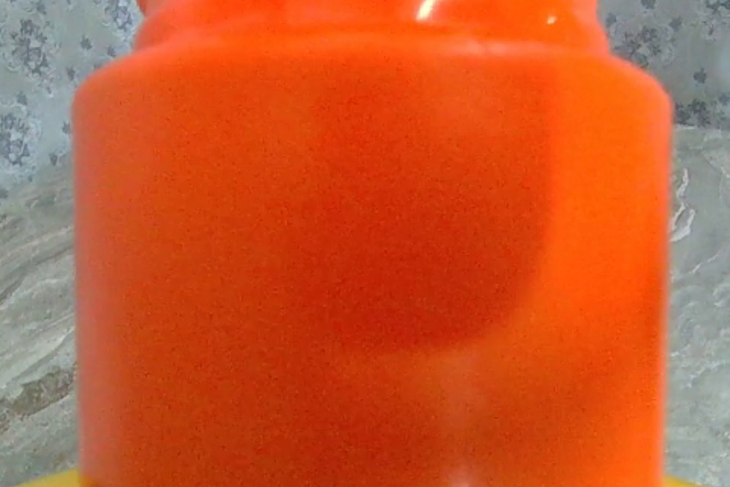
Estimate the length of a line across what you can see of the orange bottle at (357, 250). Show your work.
Actual size ≈ 5.3 cm
Endpoints: (76, 250), (667, 250)
Apparent size = 667 - 76 = 591 px
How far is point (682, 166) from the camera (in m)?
0.469
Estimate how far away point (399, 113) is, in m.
0.043
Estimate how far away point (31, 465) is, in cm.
31.2
